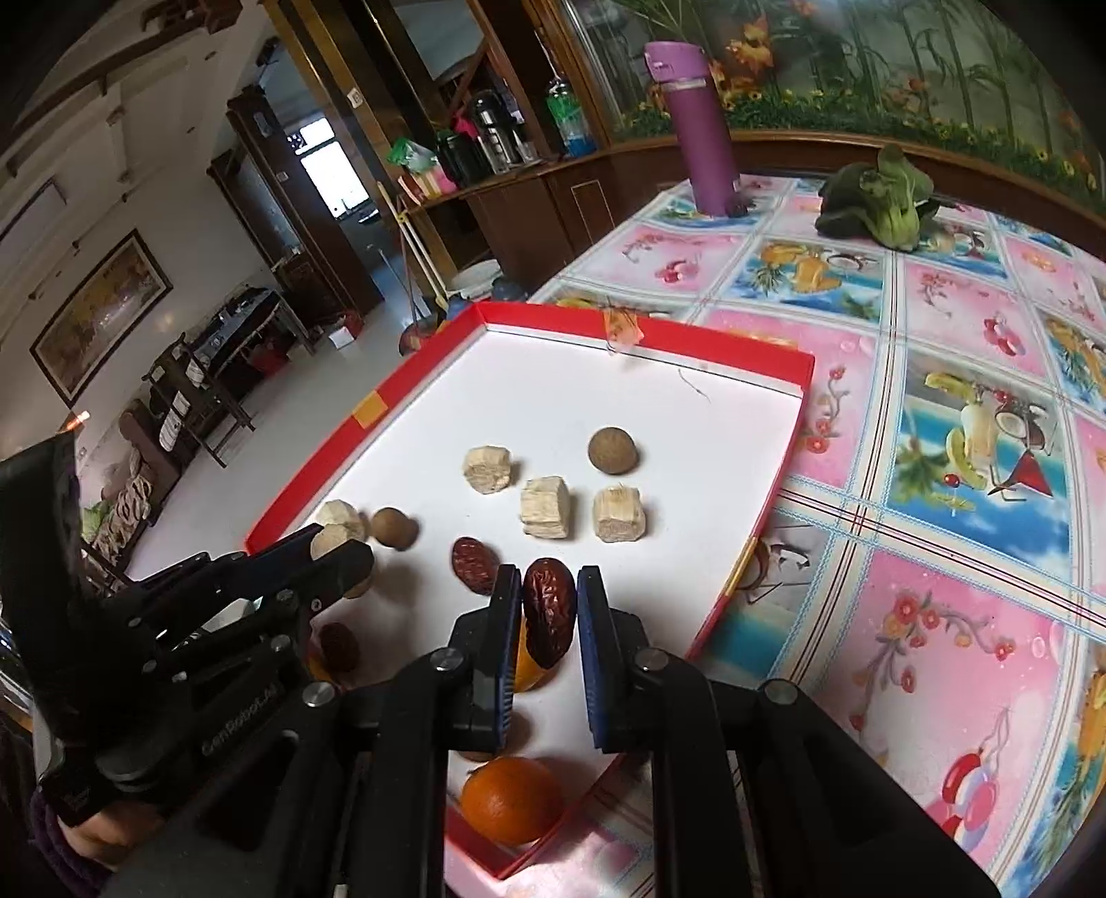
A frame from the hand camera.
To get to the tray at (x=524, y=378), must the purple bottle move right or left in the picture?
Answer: Left
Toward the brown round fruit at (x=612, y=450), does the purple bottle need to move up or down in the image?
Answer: Down
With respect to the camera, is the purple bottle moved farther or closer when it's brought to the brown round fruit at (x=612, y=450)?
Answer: Closer
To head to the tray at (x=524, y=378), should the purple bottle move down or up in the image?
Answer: Down
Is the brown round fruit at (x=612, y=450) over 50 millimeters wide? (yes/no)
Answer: No
